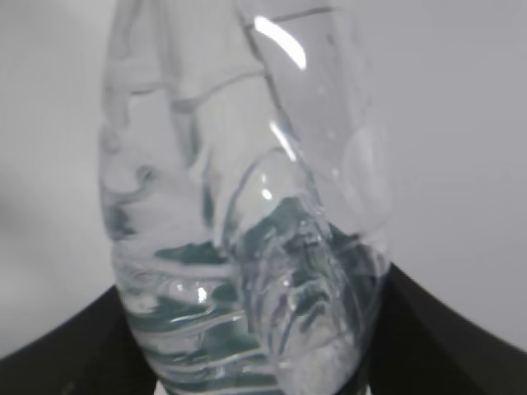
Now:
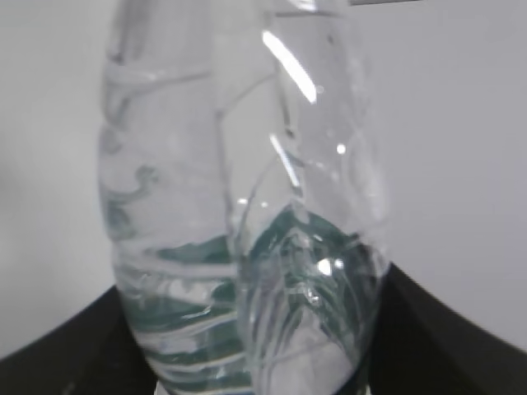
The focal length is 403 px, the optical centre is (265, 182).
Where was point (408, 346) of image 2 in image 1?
on the gripper
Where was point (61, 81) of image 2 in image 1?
[74, 119]
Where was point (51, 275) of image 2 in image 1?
hidden
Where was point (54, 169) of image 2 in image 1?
[80, 204]
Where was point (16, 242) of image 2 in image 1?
[54, 278]
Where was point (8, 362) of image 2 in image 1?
on the gripper
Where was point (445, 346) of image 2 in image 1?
on the gripper
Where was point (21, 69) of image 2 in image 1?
[34, 114]
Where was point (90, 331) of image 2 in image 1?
on the gripper
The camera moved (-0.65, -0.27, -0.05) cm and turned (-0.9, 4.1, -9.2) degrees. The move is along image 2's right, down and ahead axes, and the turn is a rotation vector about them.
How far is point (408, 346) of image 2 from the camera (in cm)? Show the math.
Same point in image 1: it moves with the camera, so can't triangulate
Estimated depth ≈ 8.1 cm
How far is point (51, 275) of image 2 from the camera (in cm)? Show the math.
Same point in image 1: hidden, so can't triangulate
Estimated depth ≈ 23.3 cm
